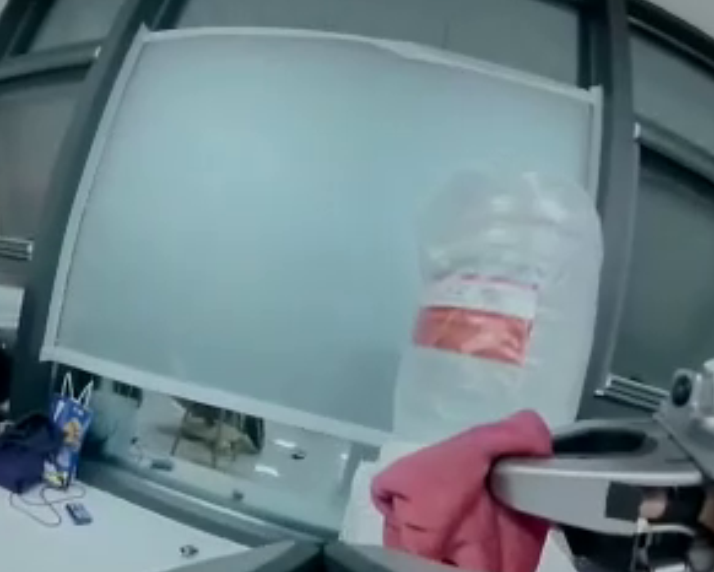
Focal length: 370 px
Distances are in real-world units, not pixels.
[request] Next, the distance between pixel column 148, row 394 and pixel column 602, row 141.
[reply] 165.8 cm
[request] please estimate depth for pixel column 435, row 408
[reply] 44.7 cm
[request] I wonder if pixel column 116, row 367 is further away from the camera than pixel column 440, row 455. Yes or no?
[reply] yes
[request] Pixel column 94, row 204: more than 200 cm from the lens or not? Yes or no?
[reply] no
